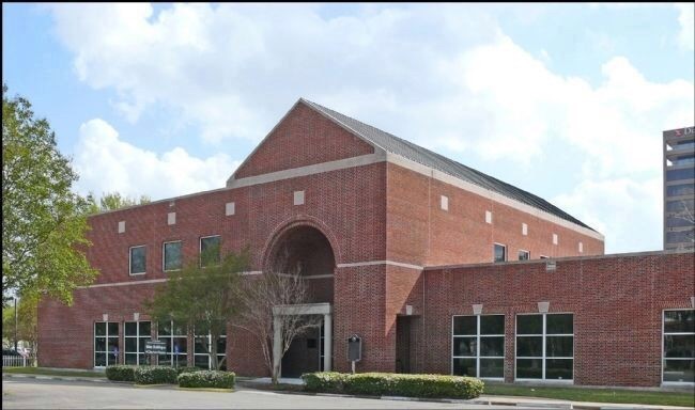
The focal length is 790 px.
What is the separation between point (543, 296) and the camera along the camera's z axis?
98.8 feet

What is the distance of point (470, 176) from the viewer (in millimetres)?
42031

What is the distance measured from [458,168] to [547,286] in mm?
13945

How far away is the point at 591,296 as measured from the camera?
28891 mm

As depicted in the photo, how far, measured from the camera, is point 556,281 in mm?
29859

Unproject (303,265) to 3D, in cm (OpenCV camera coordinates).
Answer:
(-211, 288, 3747)

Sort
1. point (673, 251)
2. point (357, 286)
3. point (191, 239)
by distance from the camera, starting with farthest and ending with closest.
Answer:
1. point (191, 239)
2. point (357, 286)
3. point (673, 251)

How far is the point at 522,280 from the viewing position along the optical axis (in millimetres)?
30734

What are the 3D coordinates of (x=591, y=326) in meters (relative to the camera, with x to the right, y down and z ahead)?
(8.95, 4.44, 28.80)

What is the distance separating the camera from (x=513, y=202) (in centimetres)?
4219

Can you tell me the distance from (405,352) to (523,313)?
224 inches

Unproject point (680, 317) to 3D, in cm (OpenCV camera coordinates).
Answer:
(1144, 387, 2700)

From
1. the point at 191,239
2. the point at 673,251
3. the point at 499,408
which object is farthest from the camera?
the point at 191,239

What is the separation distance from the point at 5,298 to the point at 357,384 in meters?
12.4

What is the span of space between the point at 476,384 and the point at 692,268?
28.0 feet

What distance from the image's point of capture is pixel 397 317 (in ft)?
108

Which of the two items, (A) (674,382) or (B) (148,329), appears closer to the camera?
(A) (674,382)

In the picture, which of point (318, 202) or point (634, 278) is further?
point (318, 202)

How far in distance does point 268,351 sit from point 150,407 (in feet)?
48.4

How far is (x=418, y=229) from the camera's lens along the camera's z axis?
3412 centimetres

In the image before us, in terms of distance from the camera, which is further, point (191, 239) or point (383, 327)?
point (191, 239)

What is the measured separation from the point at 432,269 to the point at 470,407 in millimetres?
10865

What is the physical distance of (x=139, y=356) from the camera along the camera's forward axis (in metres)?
42.0
